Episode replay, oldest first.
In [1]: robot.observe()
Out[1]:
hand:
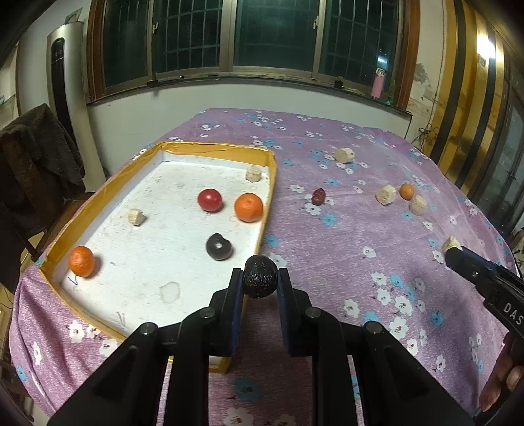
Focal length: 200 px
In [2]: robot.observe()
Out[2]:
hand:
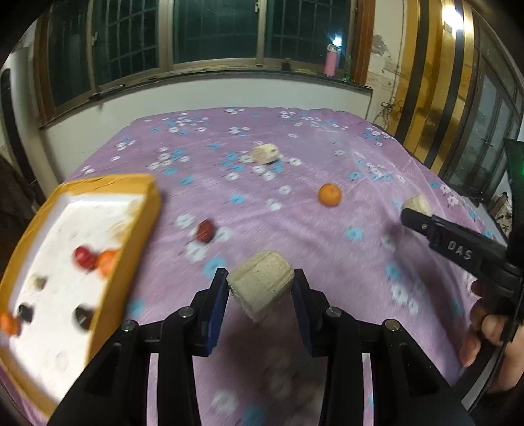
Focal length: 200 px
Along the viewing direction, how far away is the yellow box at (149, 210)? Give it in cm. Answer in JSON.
{"answer_cm": 20.4}

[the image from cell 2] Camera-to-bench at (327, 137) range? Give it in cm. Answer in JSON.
{"answer_cm": 41.0}

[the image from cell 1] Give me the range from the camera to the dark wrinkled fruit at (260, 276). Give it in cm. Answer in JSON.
{"answer_cm": 11.0}

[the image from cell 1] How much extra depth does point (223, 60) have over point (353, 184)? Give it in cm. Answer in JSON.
{"answer_cm": 73.2}

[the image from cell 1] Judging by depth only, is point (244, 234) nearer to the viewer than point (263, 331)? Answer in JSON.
{"answer": false}

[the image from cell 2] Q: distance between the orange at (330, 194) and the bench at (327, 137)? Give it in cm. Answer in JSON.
{"answer_cm": 23.6}

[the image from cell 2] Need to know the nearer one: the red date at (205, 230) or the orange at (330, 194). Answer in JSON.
{"answer": "red date"}

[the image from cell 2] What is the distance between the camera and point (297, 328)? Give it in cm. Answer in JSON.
{"answer_cm": 14.9}

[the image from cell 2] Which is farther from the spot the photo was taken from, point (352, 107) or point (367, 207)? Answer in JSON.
{"answer": "point (352, 107)"}

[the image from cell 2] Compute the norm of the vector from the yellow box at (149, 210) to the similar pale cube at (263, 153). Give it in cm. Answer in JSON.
{"answer_cm": 18.9}

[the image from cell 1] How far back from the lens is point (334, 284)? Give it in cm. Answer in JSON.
{"answer_cm": 18.6}

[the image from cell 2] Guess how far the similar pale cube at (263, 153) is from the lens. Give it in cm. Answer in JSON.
{"answer_cm": 30.3}

